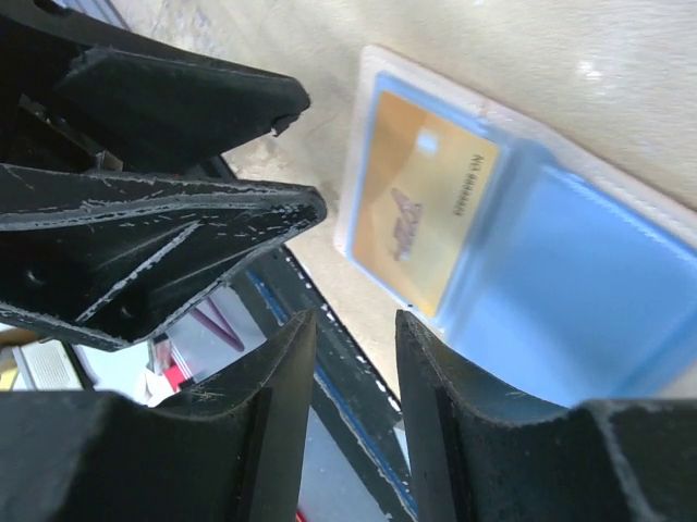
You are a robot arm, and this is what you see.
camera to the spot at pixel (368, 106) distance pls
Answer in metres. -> 0.180
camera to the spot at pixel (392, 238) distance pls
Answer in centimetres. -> 20.3
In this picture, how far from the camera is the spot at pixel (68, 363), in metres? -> 2.075
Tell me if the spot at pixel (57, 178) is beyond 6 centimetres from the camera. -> Yep
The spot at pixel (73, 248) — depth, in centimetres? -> 11.7
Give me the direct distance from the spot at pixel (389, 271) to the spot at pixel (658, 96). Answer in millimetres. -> 133
